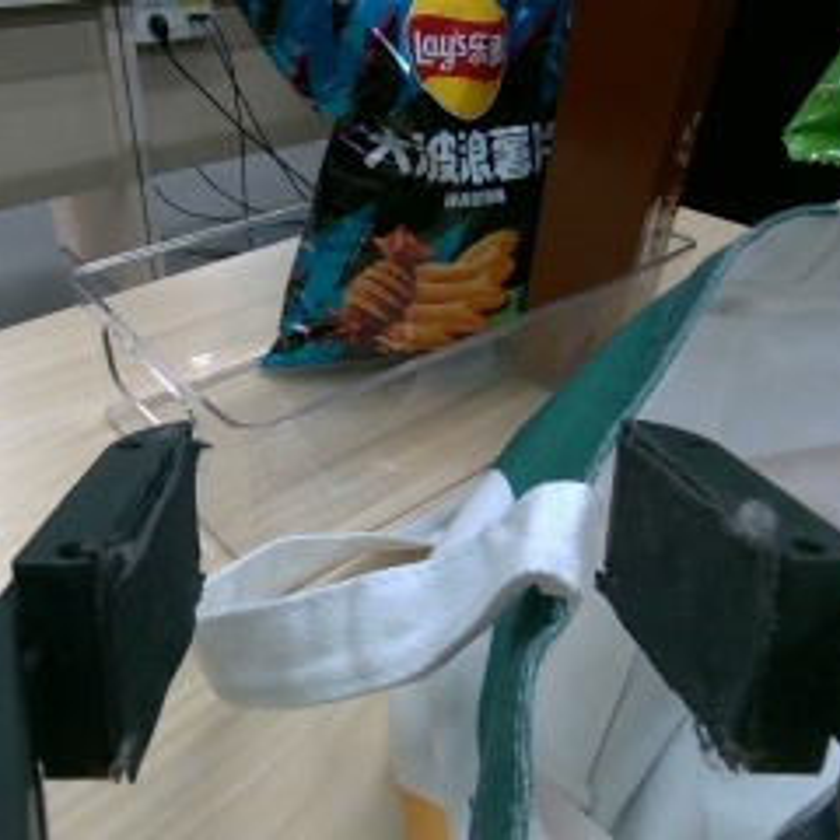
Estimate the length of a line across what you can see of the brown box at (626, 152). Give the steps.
Physical size ≈ 5.7 cm
Endpoints: (555, 141), (683, 162)
Size in pixels = √((683 − 555)² + (162 − 141)²) = 130 px
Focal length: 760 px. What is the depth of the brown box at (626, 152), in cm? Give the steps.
Depth = focal length × physical size ÷ size in pixels = 760 × 5.7 ÷ 130 = 33.3 cm
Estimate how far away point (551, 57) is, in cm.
34.0
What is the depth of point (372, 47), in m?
0.312
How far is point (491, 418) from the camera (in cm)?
36.3
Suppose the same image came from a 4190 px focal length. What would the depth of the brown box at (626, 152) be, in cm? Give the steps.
Depth = focal length × physical size ÷ size in pixels = 4190 × 5.7 ÷ 130 = 183.7 cm
